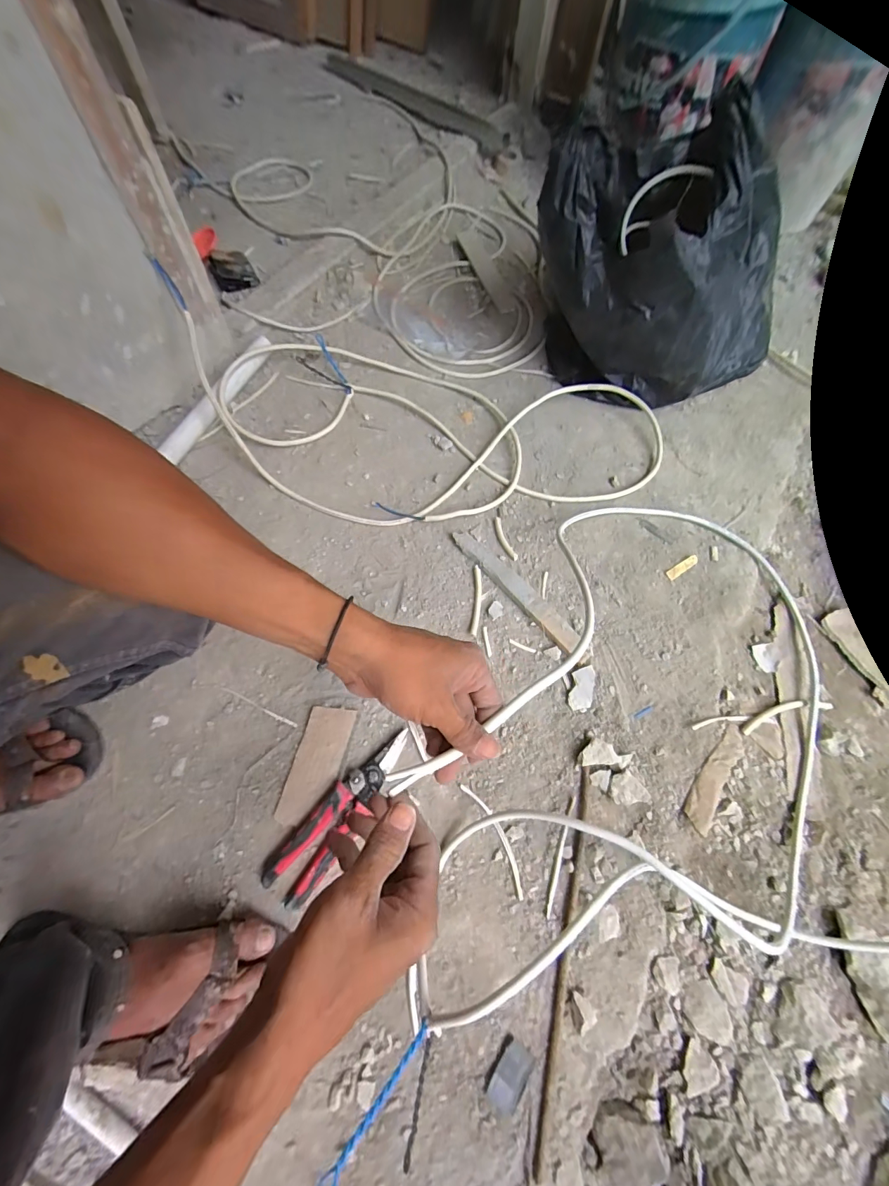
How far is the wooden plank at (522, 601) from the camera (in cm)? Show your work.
Opposite edges: (458, 532), (574, 647)
Actual size ~ 24.1 cm
Apparent size = sqrt((574 - 458)**2 + (647 - 532)**2) = 163 px
Focal length ~ 420 px
Distance = focal length * actual size / apparent size = 420 * 24.1 / 163 = 62.1 cm
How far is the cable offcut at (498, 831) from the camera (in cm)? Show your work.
Opposite edges: (463, 783), (524, 900)
Actual size ~ 15.4 cm
Apparent size = sqrt((524 - 463)**2 + (900 - 783)**2) = 132 px
Distance = focal length * actual size / apparent size = 420 * 15.4 / 132 = 49.0 cm
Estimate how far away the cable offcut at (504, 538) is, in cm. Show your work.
Opposite edges: (494, 516), (515, 562)
Actual size ~ 7.9 cm
Apparent size = sqrt((515 - 494)**2 + (562 - 516)**2) = 51 px
Distance = focal length * actual size / apparent size = 420 * 7.9 / 51 = 65.1 cm
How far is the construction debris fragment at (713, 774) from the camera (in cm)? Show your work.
Opposite edges: (737, 726), (693, 827)
Actual size ~ 13.8 cm
Apparent size = sqrt((737 - 693)**2 + (827 - 726)**2) = 110 px
Distance = focal length * actual size / apparent size = 420 * 13.8 / 110 = 52.7 cm
